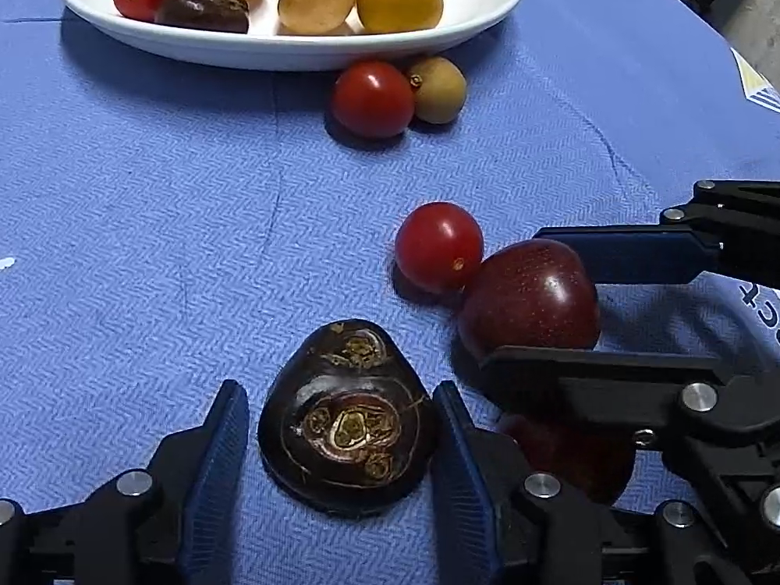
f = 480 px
Want the dark brown fruit seen at (x=531, y=294) closer to the image centre? Push it from which side, left or right?
1. left
2. right
=> 2
To push the dark brown fruit seen at (x=531, y=294) off the nearer of the photo's left and right edges, which side of it do I poke, left or right?
1. left
2. right
=> 1
